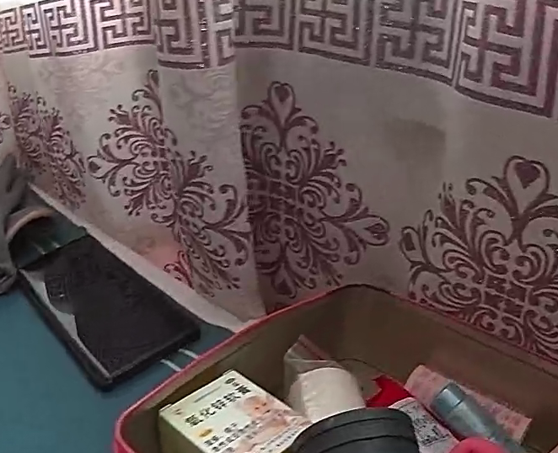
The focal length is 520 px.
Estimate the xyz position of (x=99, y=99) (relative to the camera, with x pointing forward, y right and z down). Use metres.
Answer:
(0.389, -0.143, -0.105)

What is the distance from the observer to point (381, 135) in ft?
0.868

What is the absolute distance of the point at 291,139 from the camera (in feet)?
1.020

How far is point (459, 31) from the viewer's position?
0.682 ft

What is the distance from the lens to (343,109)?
0.274 meters

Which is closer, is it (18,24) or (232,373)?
(232,373)

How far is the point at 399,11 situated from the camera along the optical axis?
23.4cm

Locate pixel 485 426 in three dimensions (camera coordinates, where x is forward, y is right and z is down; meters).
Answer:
(0.217, 0.097, 0.093)

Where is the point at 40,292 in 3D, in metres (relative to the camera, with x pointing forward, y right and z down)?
(0.361, -0.181, 0.041)

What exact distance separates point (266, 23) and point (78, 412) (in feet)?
0.806

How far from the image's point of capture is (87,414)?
27.0cm

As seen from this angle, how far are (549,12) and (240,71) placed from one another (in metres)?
0.190

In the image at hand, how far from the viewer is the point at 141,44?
37.4 centimetres

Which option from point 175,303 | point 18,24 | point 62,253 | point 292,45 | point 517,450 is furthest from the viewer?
point 18,24

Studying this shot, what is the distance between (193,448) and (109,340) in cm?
15.0

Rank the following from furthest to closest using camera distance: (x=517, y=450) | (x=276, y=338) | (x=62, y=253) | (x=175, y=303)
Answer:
(x=62, y=253)
(x=175, y=303)
(x=276, y=338)
(x=517, y=450)

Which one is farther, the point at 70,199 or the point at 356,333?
the point at 70,199

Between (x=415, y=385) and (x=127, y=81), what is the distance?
12.04 inches

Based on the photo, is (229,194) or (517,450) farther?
(229,194)

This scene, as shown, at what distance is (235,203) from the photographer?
291mm

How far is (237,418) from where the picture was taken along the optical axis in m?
0.201

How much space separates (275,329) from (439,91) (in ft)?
0.465

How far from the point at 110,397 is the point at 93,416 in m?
0.018
